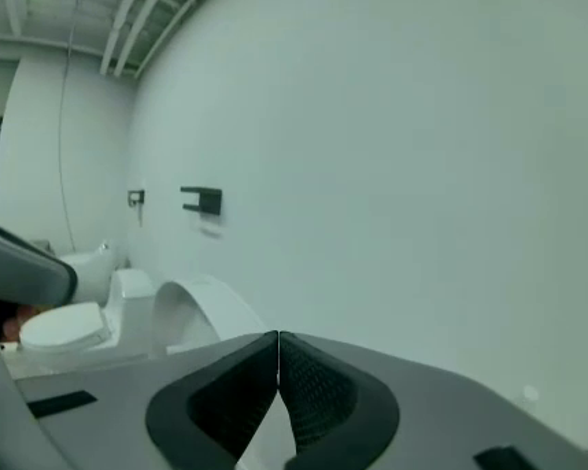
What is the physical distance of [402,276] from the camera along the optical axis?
1.282ft

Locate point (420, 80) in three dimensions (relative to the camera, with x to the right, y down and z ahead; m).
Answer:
(0.270, -0.322, 0.339)

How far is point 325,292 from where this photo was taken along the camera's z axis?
1.625 ft

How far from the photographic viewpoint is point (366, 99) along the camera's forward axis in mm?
411

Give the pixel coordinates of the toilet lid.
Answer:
[195, 306]

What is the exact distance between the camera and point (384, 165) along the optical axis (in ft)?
1.323

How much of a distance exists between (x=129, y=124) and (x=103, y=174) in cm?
72.5

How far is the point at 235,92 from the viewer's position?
2.230ft

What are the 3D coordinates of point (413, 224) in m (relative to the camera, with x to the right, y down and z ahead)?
(0.233, -0.021, 0.376)

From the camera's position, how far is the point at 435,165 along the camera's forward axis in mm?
344

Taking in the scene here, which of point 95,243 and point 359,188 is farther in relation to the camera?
point 95,243

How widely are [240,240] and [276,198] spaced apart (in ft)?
0.671

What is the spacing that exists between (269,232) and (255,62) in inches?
24.66

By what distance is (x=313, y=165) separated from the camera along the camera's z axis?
19.83 inches

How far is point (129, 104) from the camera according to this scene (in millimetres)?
1902

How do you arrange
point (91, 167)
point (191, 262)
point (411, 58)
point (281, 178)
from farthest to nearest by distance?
point (91, 167), point (191, 262), point (281, 178), point (411, 58)

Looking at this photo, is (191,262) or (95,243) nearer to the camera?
(191,262)

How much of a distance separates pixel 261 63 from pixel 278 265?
0.694 metres
